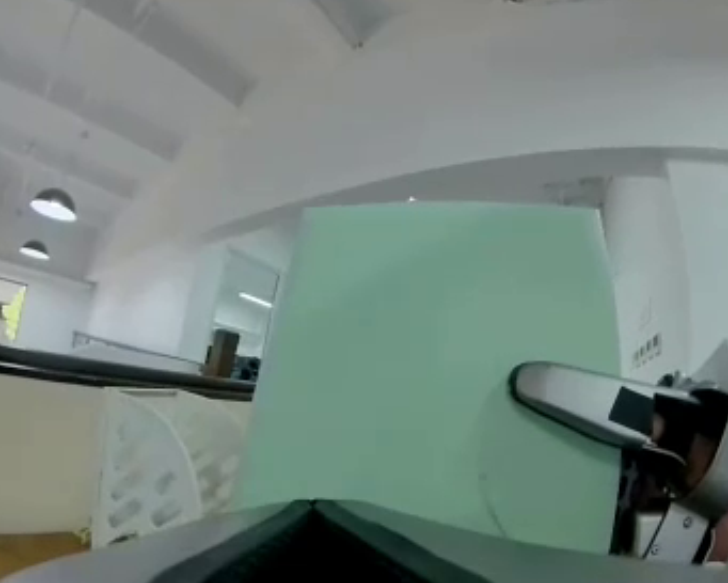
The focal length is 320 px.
**Question:** farther from camera: the spot at pixel column 152, row 225 or the spot at pixel column 359, row 142?
**Answer:** spot at pixel column 152, row 225

**Question:** The spot at pixel column 442, row 116 or the spot at pixel column 404, row 233, farther from camera?
**Answer:** spot at pixel column 442, row 116

**Question:** Could you estimate how far the spot at pixel column 361, row 52 is from the camera, in metres? Round it. Number only.
**Answer:** 2.2

